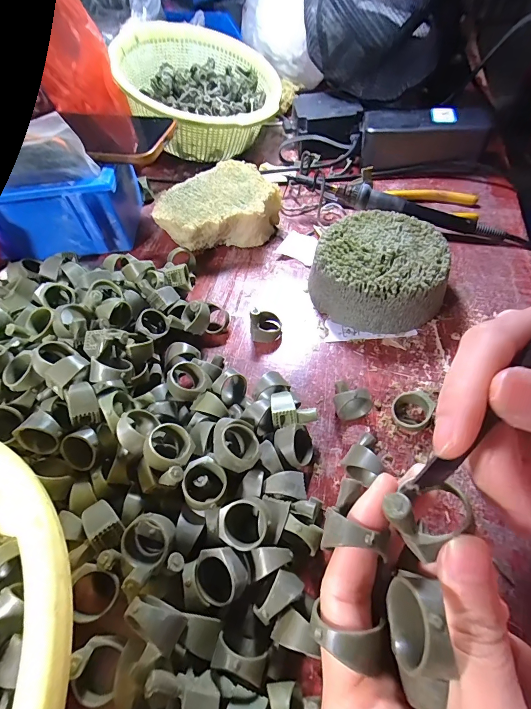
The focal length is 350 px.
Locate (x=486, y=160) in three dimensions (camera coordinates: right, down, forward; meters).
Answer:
(0.243, -0.213, 0.380)

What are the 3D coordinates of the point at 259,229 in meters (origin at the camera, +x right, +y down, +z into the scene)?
(-0.005, -0.121, 0.333)

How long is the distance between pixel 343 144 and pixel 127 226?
0.270m

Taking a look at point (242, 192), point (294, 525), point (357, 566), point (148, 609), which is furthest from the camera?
point (242, 192)

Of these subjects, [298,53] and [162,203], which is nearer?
[162,203]

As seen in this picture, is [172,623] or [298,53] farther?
[298,53]

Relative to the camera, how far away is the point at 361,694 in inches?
4.11

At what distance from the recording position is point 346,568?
0.391ft

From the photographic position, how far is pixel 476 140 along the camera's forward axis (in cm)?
36.7

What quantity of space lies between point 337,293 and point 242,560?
0.622 feet

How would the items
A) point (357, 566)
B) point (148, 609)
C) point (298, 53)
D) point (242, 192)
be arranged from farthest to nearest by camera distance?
point (298, 53)
point (242, 192)
point (148, 609)
point (357, 566)

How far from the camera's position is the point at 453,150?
0.378 meters

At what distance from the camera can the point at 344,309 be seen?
0.890 ft

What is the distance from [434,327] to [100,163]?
0.318 meters

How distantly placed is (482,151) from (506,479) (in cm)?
39.9

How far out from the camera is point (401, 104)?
16.75 inches

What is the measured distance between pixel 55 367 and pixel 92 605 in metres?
0.132

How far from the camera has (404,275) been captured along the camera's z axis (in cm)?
25.2

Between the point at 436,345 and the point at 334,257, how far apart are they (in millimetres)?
104

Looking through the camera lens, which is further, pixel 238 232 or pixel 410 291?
pixel 238 232

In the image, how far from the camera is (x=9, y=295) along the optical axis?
0.272 meters

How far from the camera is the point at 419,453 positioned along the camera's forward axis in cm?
21.8

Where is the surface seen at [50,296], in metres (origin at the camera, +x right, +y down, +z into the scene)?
(-0.171, -0.046, 0.275)
